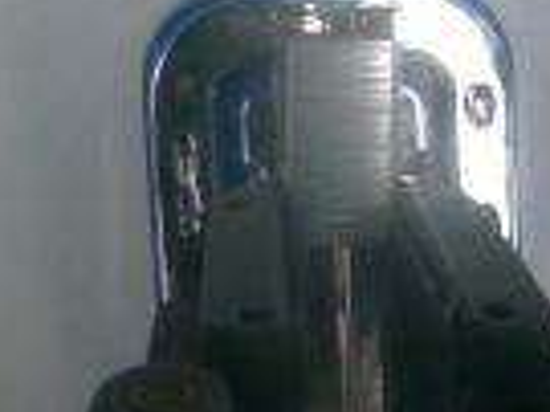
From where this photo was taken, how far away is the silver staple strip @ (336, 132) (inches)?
3.7 inches.
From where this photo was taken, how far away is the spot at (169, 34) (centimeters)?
13.2 centimeters.
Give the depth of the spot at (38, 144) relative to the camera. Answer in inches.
5.8 inches.
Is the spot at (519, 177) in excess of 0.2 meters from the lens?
Nope.
